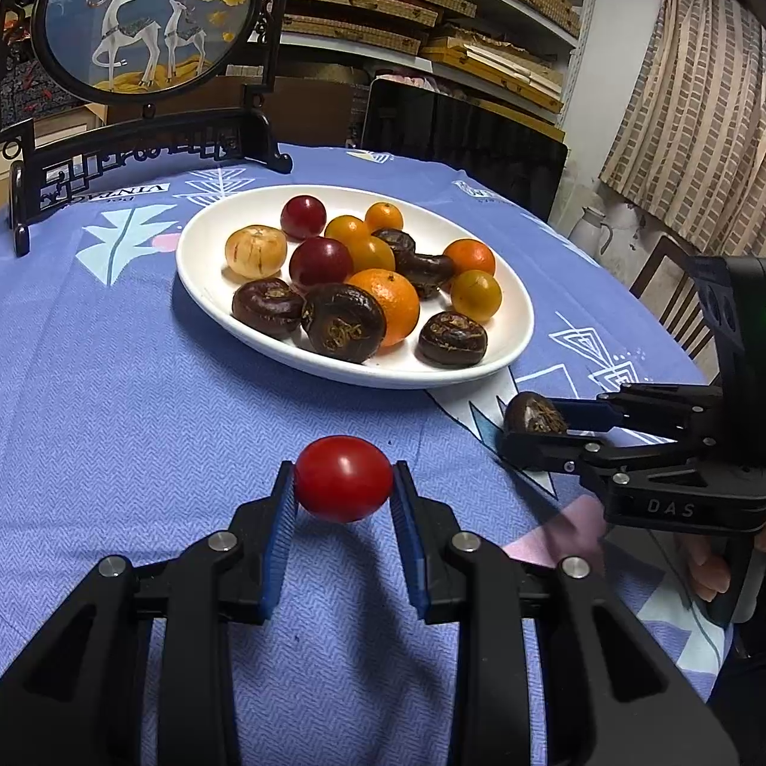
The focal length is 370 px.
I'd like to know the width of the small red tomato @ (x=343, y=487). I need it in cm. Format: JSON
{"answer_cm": 3.0}
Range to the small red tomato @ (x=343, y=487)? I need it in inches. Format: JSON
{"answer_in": 4.1}
